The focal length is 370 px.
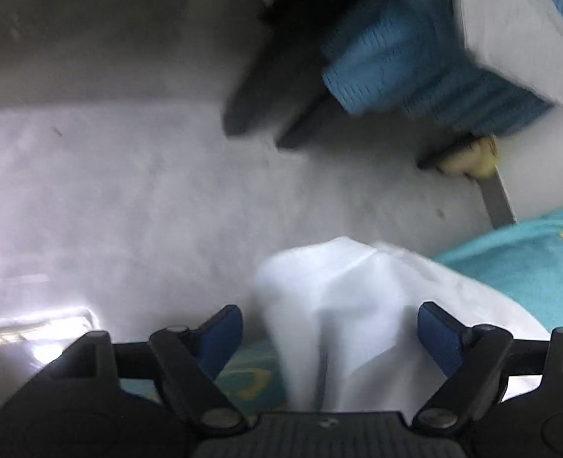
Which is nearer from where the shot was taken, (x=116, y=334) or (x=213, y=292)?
(x=116, y=334)

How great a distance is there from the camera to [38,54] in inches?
23.90

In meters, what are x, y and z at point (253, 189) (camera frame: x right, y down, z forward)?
(-0.051, -0.071, 0.670)

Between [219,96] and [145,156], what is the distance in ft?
0.734

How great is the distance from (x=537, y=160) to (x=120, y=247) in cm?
91.6

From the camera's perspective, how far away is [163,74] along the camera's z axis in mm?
713

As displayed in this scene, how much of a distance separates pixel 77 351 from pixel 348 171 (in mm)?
741

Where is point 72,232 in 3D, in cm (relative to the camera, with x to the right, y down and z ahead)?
(-32.5, 0.6, 51.0)

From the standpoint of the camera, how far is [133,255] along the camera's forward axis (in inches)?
21.07

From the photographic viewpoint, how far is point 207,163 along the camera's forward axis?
65.8 centimetres

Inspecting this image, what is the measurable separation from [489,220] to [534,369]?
3.146 ft

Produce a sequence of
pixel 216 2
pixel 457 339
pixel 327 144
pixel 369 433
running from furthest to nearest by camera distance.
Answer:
pixel 216 2, pixel 327 144, pixel 457 339, pixel 369 433

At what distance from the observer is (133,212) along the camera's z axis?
0.564m

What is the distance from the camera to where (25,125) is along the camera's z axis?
1.768 feet

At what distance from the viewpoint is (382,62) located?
413mm

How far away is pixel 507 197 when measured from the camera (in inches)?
32.78

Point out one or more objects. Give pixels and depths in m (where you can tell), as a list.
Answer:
- teal bed [539,258]: 0.270 m
- white garment [375,293]

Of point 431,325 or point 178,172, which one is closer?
point 431,325
